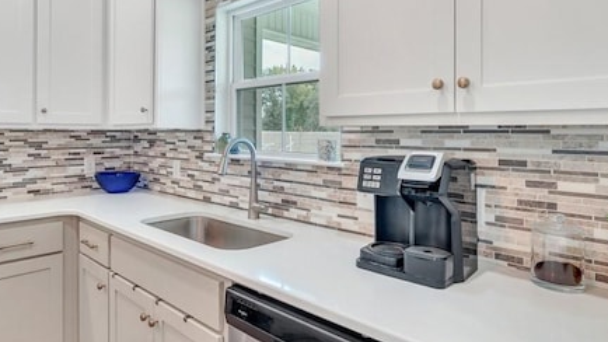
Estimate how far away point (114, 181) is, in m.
2.705
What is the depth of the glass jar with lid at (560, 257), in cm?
109.8
